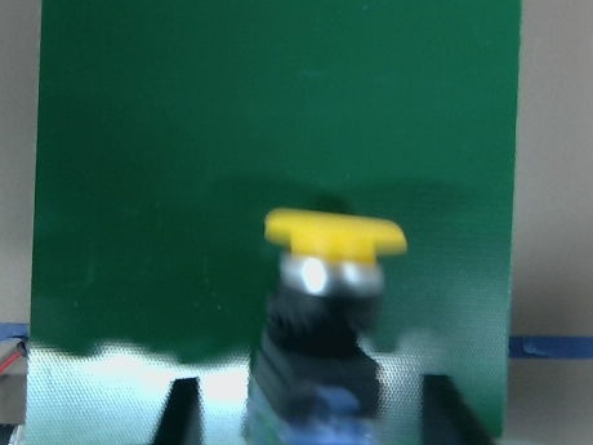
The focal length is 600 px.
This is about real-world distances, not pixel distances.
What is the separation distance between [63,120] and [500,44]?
0.136m

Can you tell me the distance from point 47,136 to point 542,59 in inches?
8.32

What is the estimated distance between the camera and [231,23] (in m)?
0.176

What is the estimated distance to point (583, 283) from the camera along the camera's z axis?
0.278 metres

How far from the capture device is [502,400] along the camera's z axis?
0.196 metres

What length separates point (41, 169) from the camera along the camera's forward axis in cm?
17.2

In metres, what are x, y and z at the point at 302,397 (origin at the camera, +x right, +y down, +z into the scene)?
(0.001, 0.045, 0.157)

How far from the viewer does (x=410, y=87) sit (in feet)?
0.607

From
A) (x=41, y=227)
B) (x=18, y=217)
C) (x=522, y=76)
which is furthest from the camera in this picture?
(x=522, y=76)

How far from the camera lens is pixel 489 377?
195 millimetres

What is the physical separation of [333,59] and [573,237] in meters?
0.157

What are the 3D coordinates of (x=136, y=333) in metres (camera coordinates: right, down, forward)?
(-0.048, 0.033, 0.178)

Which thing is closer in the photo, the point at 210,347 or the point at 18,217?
the point at 210,347

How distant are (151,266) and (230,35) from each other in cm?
7.3

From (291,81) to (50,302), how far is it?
9.8 centimetres

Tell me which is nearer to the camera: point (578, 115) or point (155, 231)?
point (155, 231)

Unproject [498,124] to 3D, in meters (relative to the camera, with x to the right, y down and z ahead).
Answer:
(0.063, -0.031, 0.190)

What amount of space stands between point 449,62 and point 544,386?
0.166 metres

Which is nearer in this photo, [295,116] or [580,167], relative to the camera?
[295,116]

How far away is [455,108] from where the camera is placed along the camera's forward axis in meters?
0.188

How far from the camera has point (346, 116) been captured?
0.183 meters

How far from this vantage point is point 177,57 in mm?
175

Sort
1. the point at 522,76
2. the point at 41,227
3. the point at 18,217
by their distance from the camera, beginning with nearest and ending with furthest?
the point at 41,227 < the point at 18,217 < the point at 522,76
